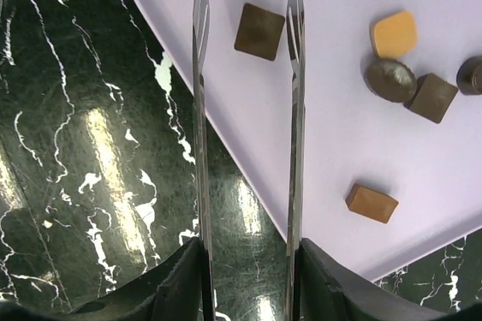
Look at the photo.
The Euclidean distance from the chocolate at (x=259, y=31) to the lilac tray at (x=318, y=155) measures 9.9 cm.
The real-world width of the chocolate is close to 2.6 cm.
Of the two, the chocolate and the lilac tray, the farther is the lilac tray.
